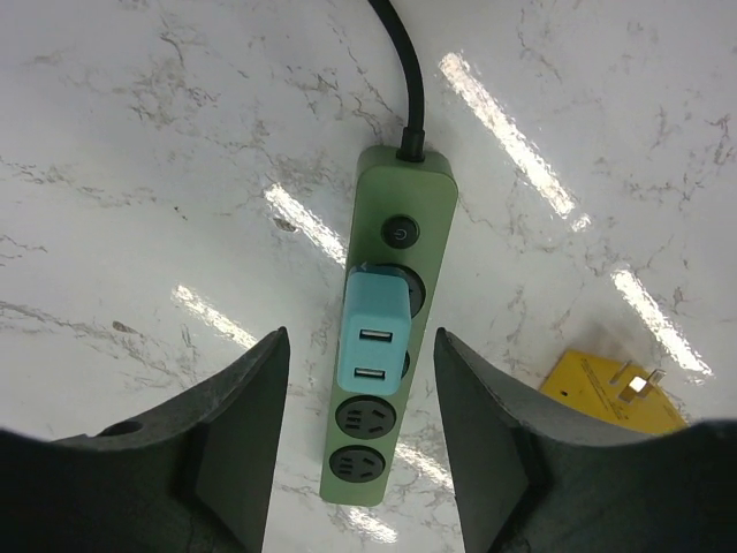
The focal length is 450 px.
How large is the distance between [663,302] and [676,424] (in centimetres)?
6.8

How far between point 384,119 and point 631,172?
0.126 metres

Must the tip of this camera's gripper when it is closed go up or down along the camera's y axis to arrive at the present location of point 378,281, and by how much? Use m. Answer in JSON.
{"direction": "up", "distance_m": 0.019}

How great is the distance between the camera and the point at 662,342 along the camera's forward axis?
0.908 ft

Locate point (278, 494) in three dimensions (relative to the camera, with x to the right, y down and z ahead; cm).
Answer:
(-7.2, 17.6, 36.4)

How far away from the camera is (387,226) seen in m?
0.206

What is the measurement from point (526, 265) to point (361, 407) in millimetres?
125

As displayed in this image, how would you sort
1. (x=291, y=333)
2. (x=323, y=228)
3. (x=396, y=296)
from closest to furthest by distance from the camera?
(x=396, y=296)
(x=323, y=228)
(x=291, y=333)

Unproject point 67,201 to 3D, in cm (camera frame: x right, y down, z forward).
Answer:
(-15.7, -4.0, 23.5)

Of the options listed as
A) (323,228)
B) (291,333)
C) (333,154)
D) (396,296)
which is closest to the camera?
(396,296)

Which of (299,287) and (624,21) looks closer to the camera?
(624,21)

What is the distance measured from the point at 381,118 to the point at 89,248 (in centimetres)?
17.6

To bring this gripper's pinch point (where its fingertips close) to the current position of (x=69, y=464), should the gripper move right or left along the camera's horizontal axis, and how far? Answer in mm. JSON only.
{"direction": "left", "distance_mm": 27}

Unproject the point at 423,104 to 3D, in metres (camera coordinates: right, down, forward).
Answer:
(0.025, -0.075, 0.194)

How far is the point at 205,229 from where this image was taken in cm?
24.2

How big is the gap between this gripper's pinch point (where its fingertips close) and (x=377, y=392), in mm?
48

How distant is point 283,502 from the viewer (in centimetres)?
36.9

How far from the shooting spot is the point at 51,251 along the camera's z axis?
25.0cm

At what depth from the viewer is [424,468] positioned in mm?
343

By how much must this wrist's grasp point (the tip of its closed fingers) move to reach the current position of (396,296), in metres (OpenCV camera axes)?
(0.014, -0.013, 0.036)

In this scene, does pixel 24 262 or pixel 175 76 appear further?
pixel 24 262

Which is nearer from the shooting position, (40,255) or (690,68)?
(690,68)

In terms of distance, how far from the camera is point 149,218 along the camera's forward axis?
239 millimetres

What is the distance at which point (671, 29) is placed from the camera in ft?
0.622

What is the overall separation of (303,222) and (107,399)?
19.8 centimetres

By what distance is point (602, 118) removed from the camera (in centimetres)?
20.9

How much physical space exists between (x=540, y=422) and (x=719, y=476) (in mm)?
42
